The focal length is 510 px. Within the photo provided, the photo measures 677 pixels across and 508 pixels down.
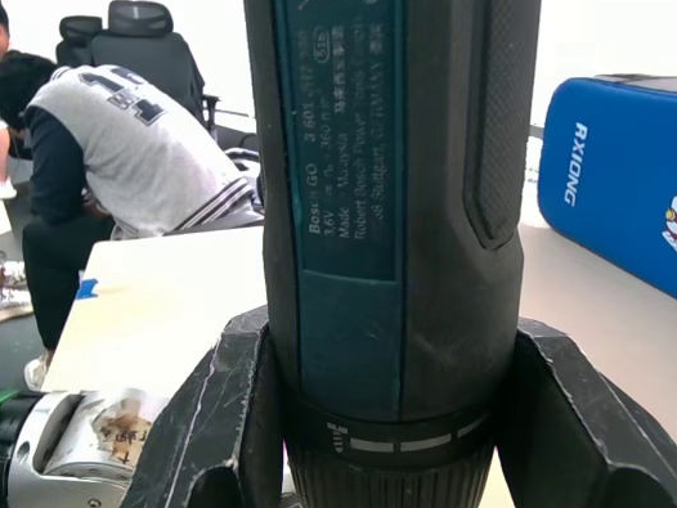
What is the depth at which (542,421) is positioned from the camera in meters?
0.07

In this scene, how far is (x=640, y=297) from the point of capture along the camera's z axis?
506 millimetres

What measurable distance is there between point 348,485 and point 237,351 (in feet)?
0.09

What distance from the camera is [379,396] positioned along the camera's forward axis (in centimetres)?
6.6

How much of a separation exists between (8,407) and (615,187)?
58.3cm

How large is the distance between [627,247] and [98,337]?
1.826 ft

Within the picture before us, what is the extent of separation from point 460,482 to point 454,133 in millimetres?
53

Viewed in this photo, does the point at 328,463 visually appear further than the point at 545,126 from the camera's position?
No

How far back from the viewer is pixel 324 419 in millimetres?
71

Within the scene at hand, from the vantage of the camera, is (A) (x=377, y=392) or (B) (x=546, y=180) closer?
(A) (x=377, y=392)

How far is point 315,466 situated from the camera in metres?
0.08

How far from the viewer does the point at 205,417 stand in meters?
0.06

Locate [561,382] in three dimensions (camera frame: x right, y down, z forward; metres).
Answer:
(0.029, 0.017, 0.064)

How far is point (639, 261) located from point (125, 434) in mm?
532

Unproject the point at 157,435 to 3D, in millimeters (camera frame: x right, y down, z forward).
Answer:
(-22, 22, 61)

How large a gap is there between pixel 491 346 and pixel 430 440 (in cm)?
1.6

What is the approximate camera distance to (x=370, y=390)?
6.6cm

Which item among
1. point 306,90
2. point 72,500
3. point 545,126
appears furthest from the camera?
point 545,126

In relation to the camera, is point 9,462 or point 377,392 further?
point 9,462

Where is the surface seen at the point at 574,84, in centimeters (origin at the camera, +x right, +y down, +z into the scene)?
(28.1, -20.2, 59.5)

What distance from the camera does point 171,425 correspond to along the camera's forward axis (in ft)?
0.20

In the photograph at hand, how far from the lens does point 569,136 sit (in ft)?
1.99

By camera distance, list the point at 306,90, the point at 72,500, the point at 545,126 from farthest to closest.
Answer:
the point at 545,126 > the point at 72,500 > the point at 306,90
